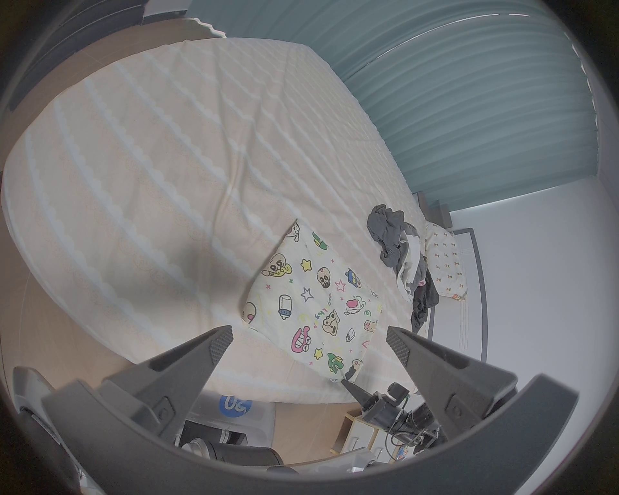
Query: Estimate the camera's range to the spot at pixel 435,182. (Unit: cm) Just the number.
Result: 138.8
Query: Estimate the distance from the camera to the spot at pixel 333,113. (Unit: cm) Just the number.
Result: 57.1
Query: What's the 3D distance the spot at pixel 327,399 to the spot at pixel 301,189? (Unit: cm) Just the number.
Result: 51.5
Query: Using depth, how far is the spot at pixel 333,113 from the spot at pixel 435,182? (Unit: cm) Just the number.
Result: 144.9
